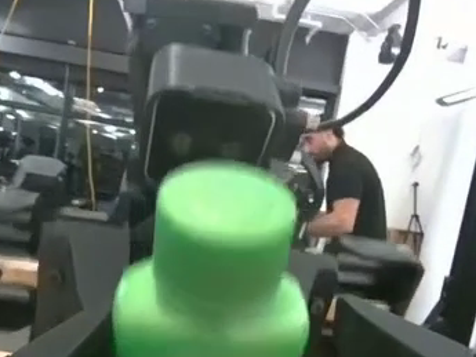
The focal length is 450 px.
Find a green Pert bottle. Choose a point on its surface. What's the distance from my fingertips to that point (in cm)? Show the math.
Where the fingertips would meet: pixel (233, 310), depth ≈ 11.0 cm
Green Pert bottle: pixel (209, 309), depth ≈ 7.3 cm
Ahead = object depth − fingertip depth = 7.3 − 11.0 = -3.7 cm
Right of the fingertips ≈ -0.7 cm
Down from the fingertips ≈ -0.6 cm
Straight-line distance = √(ahead² + right² + down²) = √((-3.7)² + (-0.7)² + (-0.6)²) = 3.8 cm
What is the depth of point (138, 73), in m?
0.214
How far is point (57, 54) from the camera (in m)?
4.401
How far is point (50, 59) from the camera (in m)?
4.403
